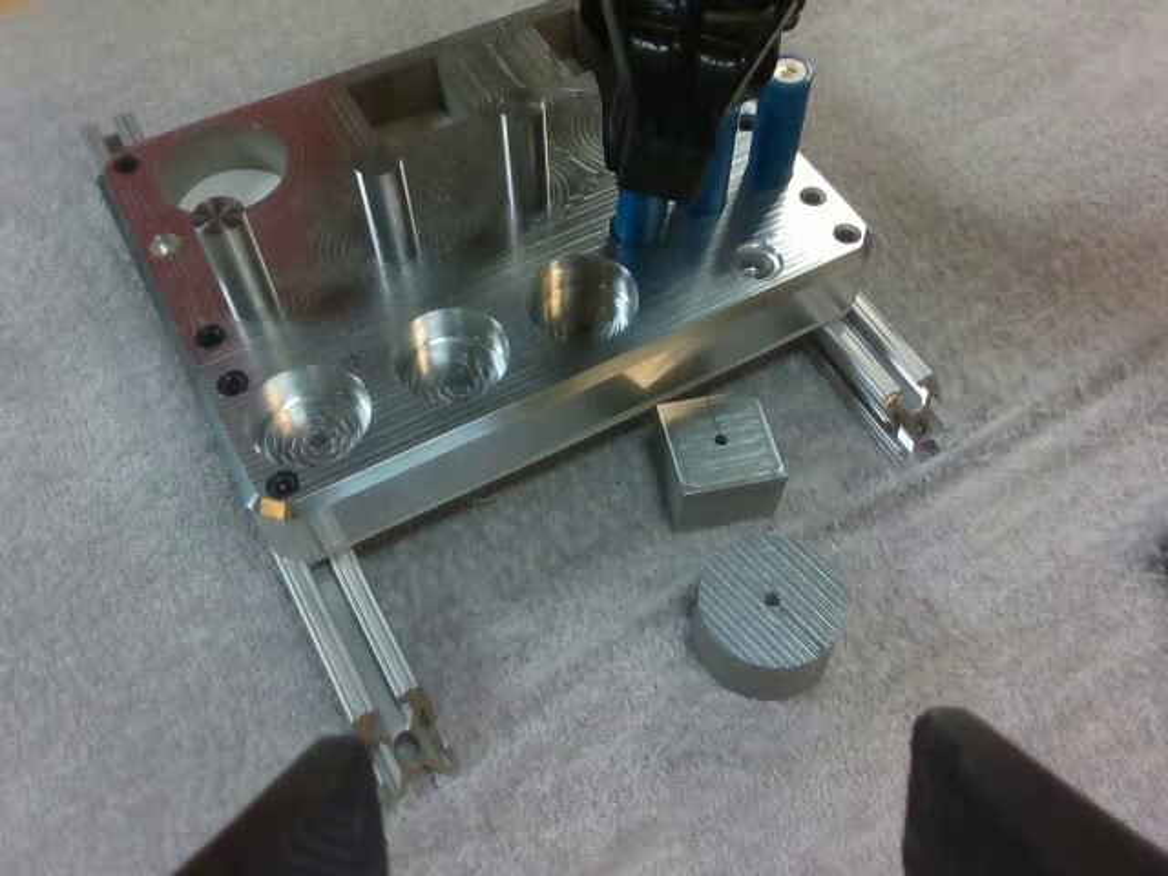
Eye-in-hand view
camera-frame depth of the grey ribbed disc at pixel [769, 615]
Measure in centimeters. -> The grey ribbed disc at pixel [769, 615] sits about 36 cm away.
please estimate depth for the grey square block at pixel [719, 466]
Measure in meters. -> Somewhere near 0.39 m.
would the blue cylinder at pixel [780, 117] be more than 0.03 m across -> No
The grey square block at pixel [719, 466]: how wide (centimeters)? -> Roughly 4 cm.
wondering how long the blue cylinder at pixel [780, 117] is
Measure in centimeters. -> 5 cm.
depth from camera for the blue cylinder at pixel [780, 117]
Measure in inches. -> Maybe 16 in.
